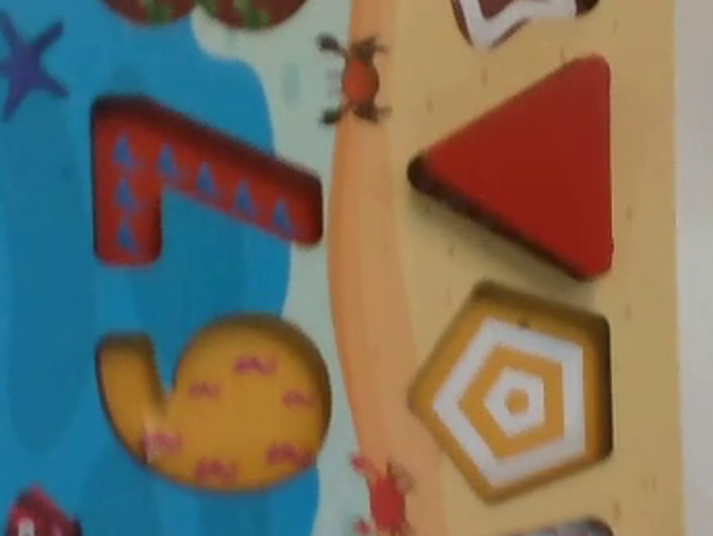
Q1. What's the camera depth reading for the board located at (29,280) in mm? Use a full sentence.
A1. The picture puts the board located at (29,280) at a depth of 211 mm.

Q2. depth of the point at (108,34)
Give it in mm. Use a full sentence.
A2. From the lens, the point at (108,34) is about 210 mm away.

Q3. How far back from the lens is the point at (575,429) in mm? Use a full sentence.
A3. In this image, the depth of the point at (575,429) is roughly 215 mm.

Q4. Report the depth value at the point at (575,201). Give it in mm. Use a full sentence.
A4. The z-distance from the camera to the point at (575,201) is 205 mm.

